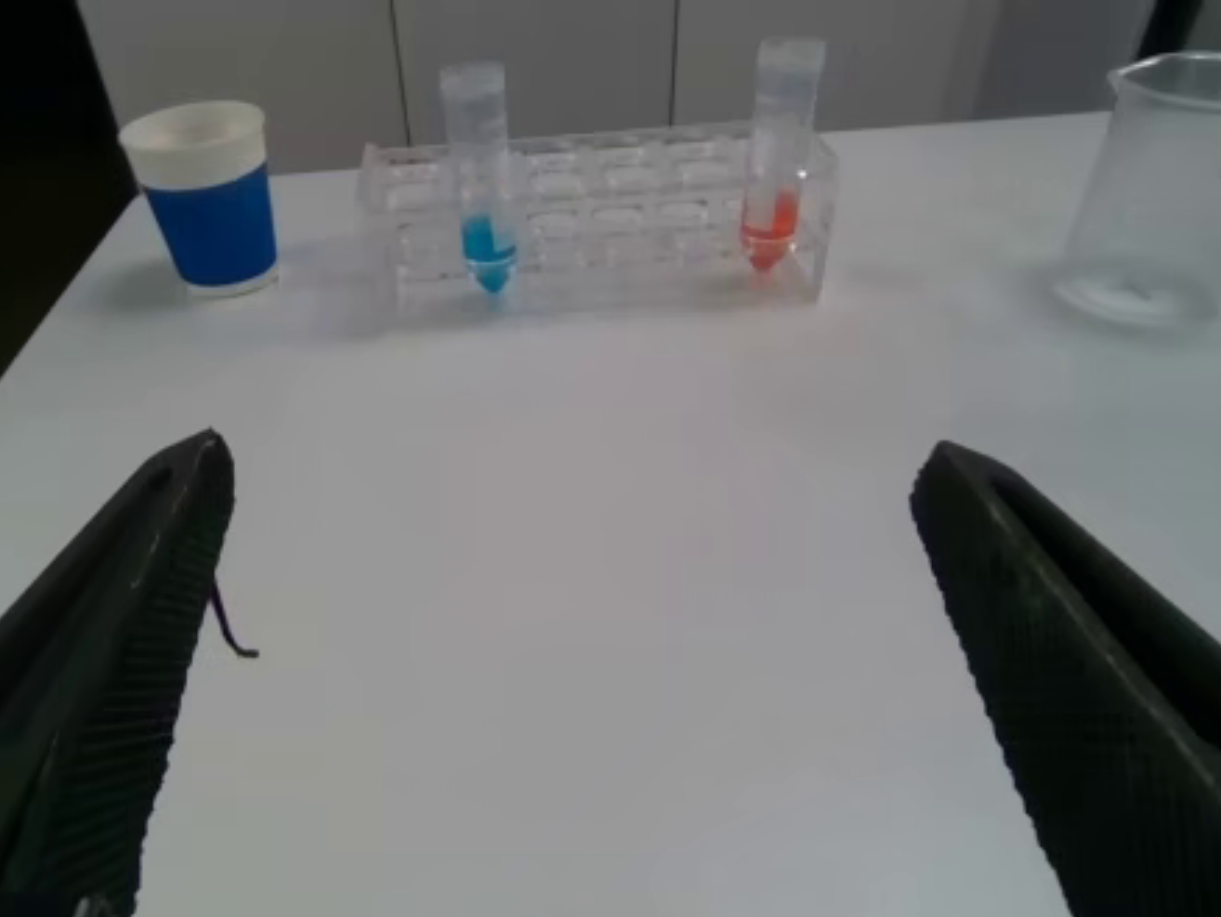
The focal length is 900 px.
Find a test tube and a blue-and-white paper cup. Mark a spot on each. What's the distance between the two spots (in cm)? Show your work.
Test tube: at (478, 79), depth ≈ 43.7 cm
Blue-and-white paper cup: at (199, 151), depth ≈ 46.6 cm
Offset across the image ≈ 14.7 cm
Depth offset = 46.6 − 43.7 = 2.9 cm
Total distance = √(offset across the image² + depth offset²) = √(14.7² + 2.9²) = 15.0 cm
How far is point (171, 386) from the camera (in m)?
0.457
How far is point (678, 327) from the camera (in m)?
0.464
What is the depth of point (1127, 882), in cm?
7.7
